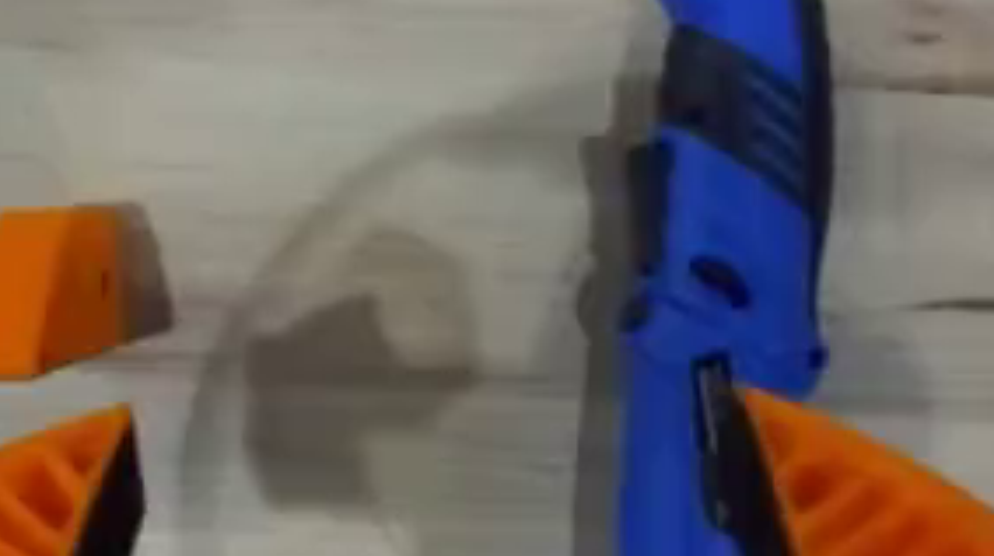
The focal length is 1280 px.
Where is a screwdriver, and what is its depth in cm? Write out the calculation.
Position in the image: (736, 159)
Opposite edges: (626, 352), (822, 360)
Size in pixels = √((822 − 626)² + (360 − 352)²) = 196 px
Real size ≈ 5.2 cm
Distance = focal length × real size ÷ size in pixels = 1280 × 5.2 ÷ 196 = 34.0 cm
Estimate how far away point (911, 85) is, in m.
0.363
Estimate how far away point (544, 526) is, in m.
0.378
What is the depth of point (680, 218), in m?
0.333
